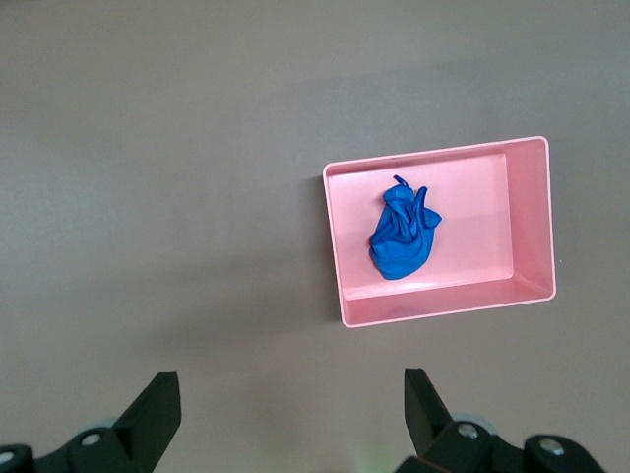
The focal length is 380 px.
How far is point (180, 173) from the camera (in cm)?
62.1
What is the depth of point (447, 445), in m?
0.10
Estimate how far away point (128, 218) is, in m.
0.63
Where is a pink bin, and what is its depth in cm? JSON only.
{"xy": [490, 260], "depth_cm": 64.7}
